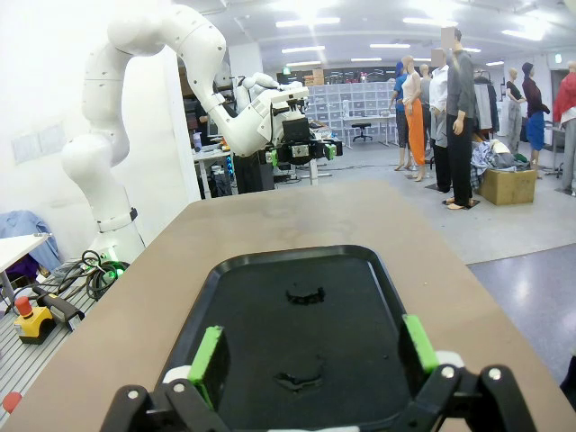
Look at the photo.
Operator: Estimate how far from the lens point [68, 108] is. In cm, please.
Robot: 168.0
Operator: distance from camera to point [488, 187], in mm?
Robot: 2967
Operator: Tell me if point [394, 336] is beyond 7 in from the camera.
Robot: Yes
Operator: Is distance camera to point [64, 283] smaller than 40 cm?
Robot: No
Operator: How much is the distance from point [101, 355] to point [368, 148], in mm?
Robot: 5930
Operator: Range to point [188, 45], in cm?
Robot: 61.8
